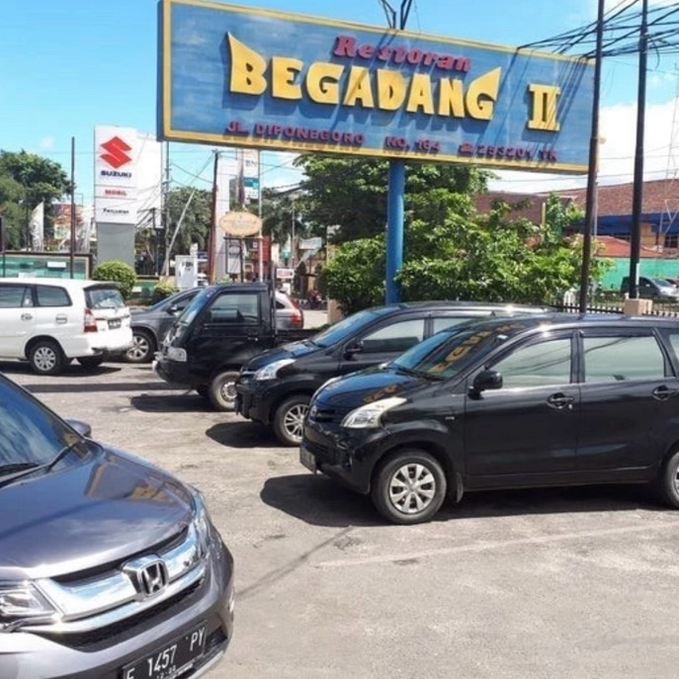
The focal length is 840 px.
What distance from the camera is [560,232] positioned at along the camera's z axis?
15.9m

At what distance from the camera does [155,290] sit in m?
35.0

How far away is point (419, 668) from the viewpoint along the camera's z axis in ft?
13.5

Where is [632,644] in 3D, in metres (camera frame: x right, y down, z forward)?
(1.55, 1.62, 4.42)

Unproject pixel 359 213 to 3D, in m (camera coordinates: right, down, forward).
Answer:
(0.58, -3.69, 24.68)

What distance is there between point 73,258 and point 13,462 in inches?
1354

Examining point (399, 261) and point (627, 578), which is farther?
point (399, 261)

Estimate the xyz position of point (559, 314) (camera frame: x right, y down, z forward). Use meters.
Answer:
(1.95, -0.22, 7.39)

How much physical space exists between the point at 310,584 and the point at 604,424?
9.67ft

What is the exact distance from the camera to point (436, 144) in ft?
46.8

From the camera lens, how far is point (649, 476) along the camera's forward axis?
23.0ft

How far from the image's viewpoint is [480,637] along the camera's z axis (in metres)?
4.49

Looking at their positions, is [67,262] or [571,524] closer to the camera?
[571,524]

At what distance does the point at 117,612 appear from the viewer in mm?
2968

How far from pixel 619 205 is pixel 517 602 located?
206ft

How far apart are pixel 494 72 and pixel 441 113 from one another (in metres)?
1.33

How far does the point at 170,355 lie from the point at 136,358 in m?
5.38

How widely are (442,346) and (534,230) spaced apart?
871 cm

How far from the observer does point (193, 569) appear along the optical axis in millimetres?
3401

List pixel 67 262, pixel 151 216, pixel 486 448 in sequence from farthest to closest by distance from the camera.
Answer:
pixel 151 216 → pixel 67 262 → pixel 486 448

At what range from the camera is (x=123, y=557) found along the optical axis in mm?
3092

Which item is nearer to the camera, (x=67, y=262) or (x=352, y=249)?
(x=352, y=249)

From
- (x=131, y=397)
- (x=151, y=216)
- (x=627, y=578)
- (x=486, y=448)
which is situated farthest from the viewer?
(x=151, y=216)
